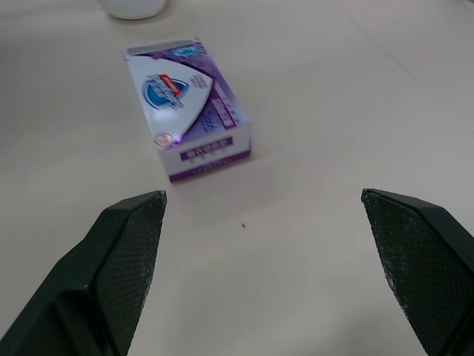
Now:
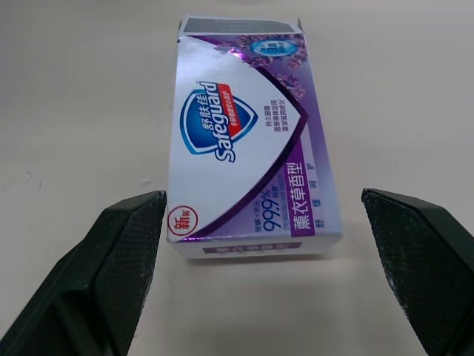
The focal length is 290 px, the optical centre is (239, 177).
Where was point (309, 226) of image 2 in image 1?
[232, 123]
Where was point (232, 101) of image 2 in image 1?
[171, 81]
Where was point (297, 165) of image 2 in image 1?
[217, 100]
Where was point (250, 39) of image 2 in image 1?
[171, 50]
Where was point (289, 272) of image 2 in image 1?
[234, 166]
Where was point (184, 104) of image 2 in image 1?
[143, 89]
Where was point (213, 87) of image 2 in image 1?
[158, 77]
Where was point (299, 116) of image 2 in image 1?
[212, 79]
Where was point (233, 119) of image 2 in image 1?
[175, 89]
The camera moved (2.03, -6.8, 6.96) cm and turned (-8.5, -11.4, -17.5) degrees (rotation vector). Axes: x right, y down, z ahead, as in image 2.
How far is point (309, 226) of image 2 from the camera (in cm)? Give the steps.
Match in image 1: (232, 123)
Lens distortion: small
With the camera's turn undone = (232, 123) rotated by (8.5, 11.4, 17.5) degrees = (315, 85)
Parallax in y = 85 - 226 = -141 px
Pixels from centre = 85 - 177 = -92 px
Depth = (focal length · move down - pixels from centre · move ahead) / parallax = (290 · (-6.8) - (-92) · 6.96) / (-141) = (-1972 - (-640.32)) / (-141) = -1331.68 / (-141) = 9.4 cm
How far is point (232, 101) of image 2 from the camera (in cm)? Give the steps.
Match in image 1: (171, 81)
Lens distortion: small
With the camera's turn undone = (171, 81) rotated by (8.5, 11.4, 17.5) degrees = (267, 25)
Parallax in y = 25 - 101 = -76 px
Pixels from centre = 25 - 177 = -152 px
Depth = (focal length · move down - pixels from centre · move ahead) / parallax = (290 · (-6.8) - (-152) · 6.96) / (-76) = (-1972 - (-1057.92)) / (-76) = -914.08 / (-76) = 12.0 cm
